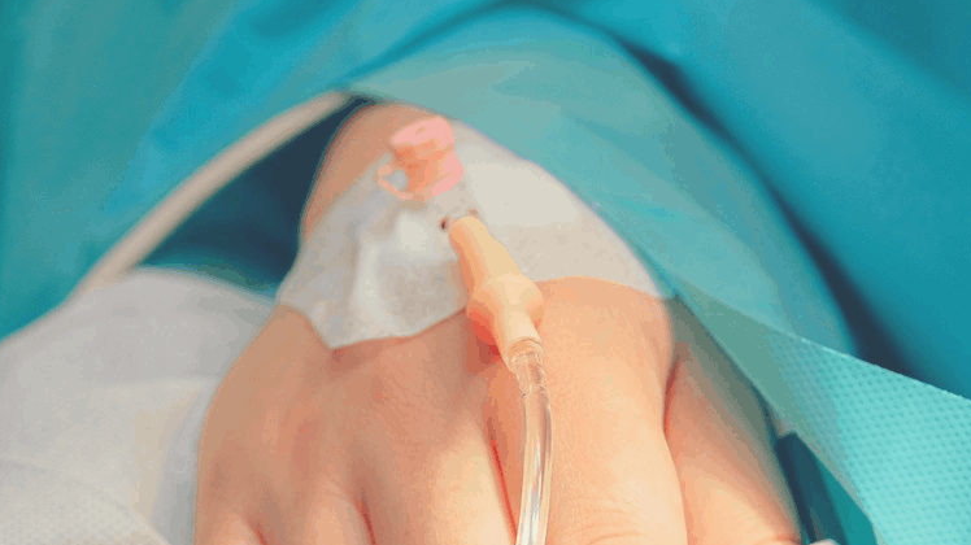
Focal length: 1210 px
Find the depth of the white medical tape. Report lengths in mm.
236

